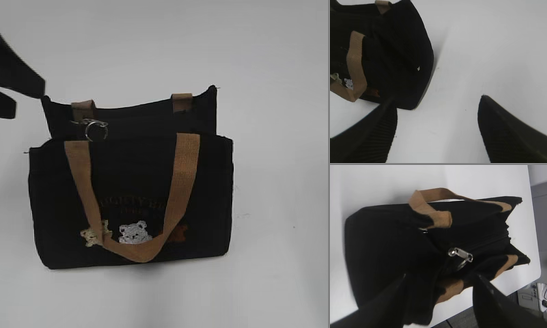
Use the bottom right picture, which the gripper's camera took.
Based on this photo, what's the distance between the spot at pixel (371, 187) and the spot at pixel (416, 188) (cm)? Just about 9.2 cm.
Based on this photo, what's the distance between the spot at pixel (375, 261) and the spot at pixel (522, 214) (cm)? Just about 51.1 cm.
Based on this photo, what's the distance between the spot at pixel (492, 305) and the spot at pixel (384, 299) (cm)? Just about 5.4 cm.
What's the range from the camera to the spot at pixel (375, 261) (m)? Maybe 0.267 m.
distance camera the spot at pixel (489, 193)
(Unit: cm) About 47.8 cm from the camera.
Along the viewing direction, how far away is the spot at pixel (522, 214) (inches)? Estimated at 22.7 in.
